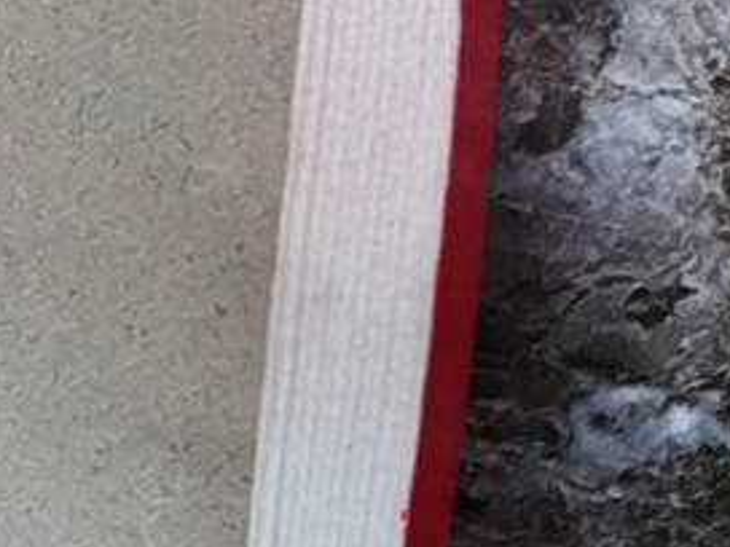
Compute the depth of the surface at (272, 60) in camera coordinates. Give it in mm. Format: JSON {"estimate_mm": 103}
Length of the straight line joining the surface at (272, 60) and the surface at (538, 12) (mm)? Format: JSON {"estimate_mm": 30}
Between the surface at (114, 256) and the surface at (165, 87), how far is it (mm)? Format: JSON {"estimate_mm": 21}
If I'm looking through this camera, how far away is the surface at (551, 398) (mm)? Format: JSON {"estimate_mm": 96}
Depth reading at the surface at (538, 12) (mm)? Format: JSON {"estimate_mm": 98}
